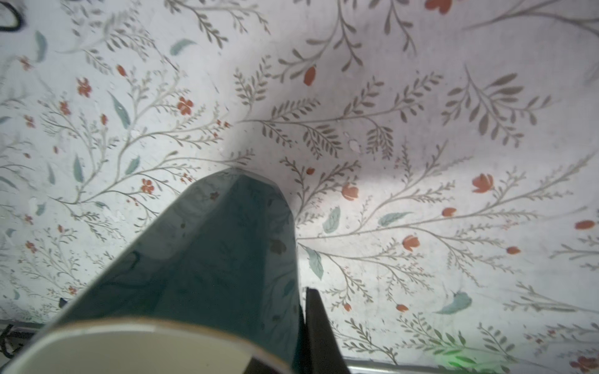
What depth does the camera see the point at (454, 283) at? Depth: 6.1 in.
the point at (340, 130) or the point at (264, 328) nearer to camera The point at (264, 328) sits closer.
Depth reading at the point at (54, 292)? Looks like 12.0 in.
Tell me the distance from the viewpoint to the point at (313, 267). Maybe 7.1 in.
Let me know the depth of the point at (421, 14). Maybe 4.6 in.
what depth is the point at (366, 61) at The depth is 5.1 in.
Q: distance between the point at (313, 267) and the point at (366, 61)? It's about 5.9 in.
